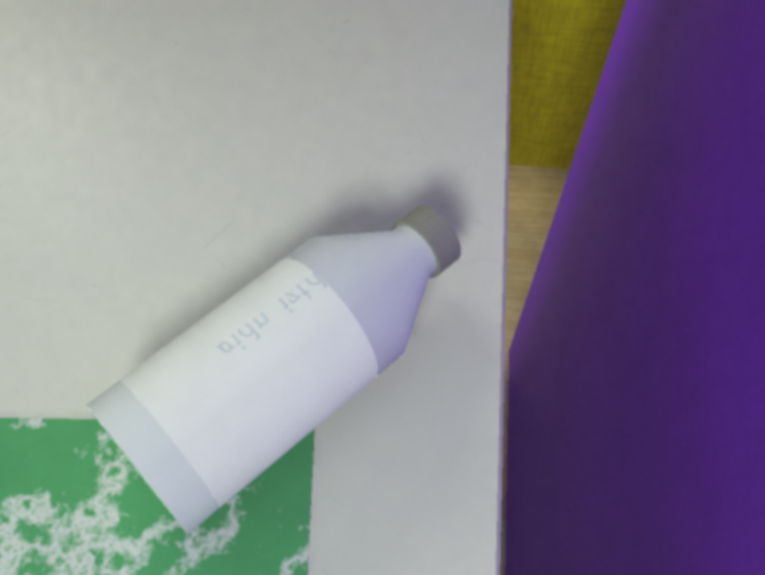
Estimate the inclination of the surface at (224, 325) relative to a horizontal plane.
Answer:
21°
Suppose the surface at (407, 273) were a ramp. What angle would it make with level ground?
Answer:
48°
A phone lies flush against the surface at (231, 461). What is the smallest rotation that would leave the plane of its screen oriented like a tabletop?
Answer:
62°
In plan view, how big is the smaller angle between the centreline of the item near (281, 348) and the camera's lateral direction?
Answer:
43°
